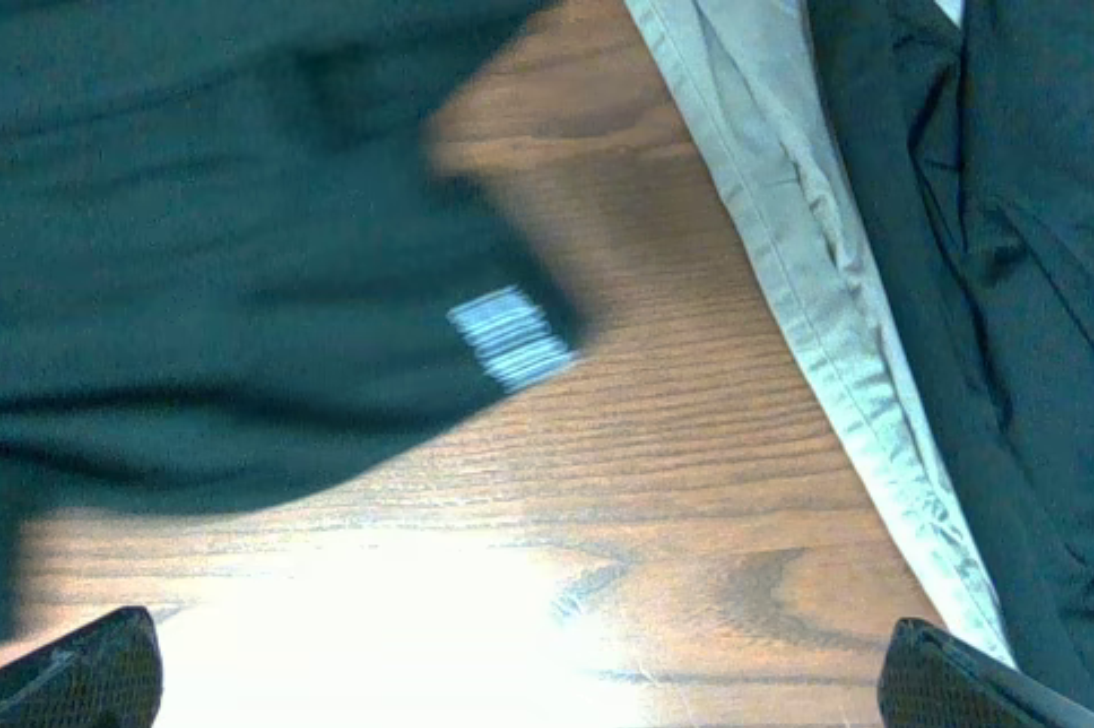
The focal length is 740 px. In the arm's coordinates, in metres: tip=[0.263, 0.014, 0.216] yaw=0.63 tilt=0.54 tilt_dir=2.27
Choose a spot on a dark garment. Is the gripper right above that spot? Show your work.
Dark garment: pixel (995, 116)
Where the gripper would land: (542, 542)
Offset right in the picture ~ 0.189 m
Offset up in the picture ~ 0.179 m
Picture right, in the arm's axes = (cos(yaw), sin(yaw)) = (cos(0.63), sin(0.63)) = (0.808, 0.589)
Picture up, in the arm's axes = (-sin(yaw), cos(yaw)) = (-0.589, 0.808)
Move = offset right * picture right + offset up * picture up = 0.189 * (0.808, 0.589) + 0.179 * (-0.589, 0.808) = (0.047, 0.256) m
Goal = tip + move = (0.263, 0.014) + (0.047, 0.256) = (0.310, 0.270) m
Length of the move = sqrt(0.047**2 + 0.256**2) = 0.260 m
Lined up (within 0.02 m)? 0.260 >= 0.02, so no
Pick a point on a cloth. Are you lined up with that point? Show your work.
Cloth: pixel (731, 46)
Where the gripper would land: (542, 542)
Offset right in the picture ~ 0.082 m
Offset up in the picture ~ 0.218 m
Picture right, in the arm's axes = (cos(yaw), sin(yaw)) = (cos(0.63), sin(0.63)) = (0.808, 0.589)
Picture up, in the arm's axes = (-sin(yaw), cos(yaw)) = (-0.589, 0.808)
Move = offset right * picture right + offset up * picture up = 0.082 * (0.808, 0.589) + 0.218 * (-0.589, 0.808) = (-0.062, 0.224) m
Goal = tip + move = (0.263, 0.014) + (-0.062, 0.224) = (0.201, 0.238) m
Length of the move = sqrt((-0.062)**2 + 0.224**2) = 0.232 m
Lined up (within 0.02 m)? 0.232 >= 0.02, so no
